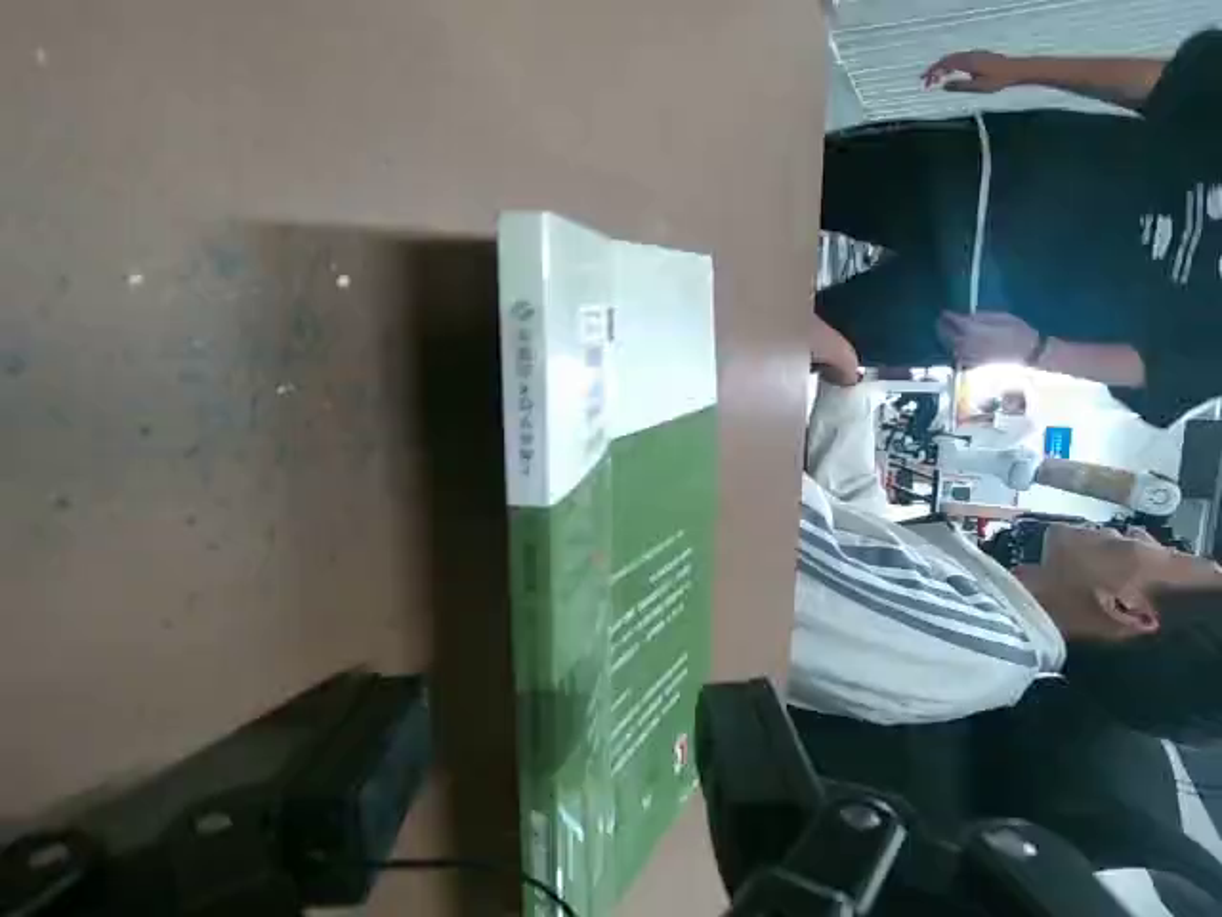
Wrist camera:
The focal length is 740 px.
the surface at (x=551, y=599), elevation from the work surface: 4.0 cm
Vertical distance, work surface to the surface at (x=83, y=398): 0.0 cm
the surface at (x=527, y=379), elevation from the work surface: 3.6 cm
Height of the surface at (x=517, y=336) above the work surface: 3.5 cm
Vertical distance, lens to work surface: 12.1 cm
